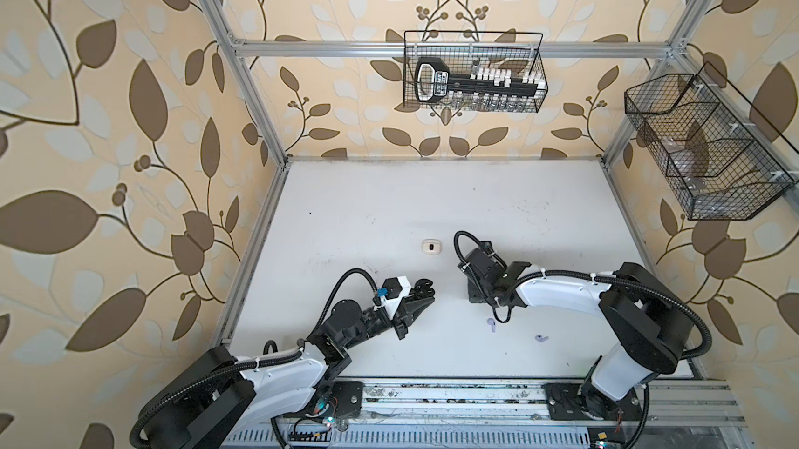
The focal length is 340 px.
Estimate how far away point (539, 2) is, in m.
0.85
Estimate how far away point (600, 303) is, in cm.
47.6
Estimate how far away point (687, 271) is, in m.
0.89
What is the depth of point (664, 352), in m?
0.44
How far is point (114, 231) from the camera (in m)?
0.62
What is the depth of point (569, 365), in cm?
80.4
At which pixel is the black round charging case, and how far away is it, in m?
(422, 289), 0.736 m
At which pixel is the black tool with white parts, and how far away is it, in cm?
(433, 83), 85.6 cm
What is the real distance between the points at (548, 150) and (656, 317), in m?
0.84
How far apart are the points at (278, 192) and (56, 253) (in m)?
0.65
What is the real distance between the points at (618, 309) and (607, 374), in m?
0.22
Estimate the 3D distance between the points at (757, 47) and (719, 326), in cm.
61.7
